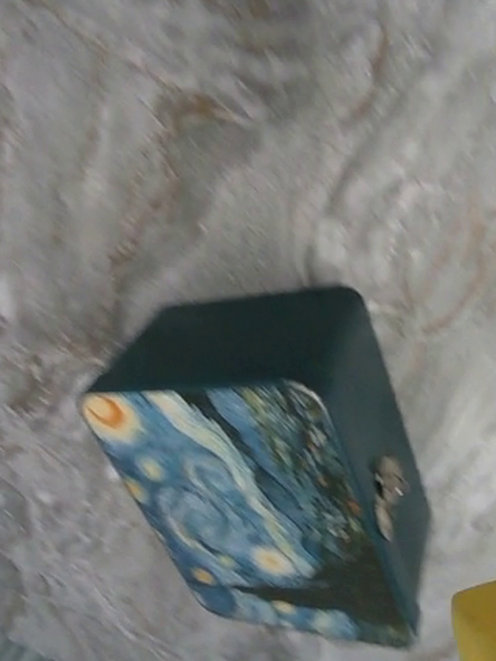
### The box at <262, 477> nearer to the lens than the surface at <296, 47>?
Nope

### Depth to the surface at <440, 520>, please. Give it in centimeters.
35.6 centimetres

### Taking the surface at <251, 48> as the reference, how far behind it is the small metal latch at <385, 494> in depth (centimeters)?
4.8 centimetres

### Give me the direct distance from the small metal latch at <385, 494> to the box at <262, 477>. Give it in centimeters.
5.7 centimetres

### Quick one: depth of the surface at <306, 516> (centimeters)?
27.5 centimetres

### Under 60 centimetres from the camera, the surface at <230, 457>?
Yep

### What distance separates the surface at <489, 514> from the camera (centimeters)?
33.9 centimetres

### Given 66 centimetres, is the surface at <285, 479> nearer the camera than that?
Yep

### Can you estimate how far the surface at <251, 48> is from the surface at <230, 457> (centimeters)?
17.1 centimetres

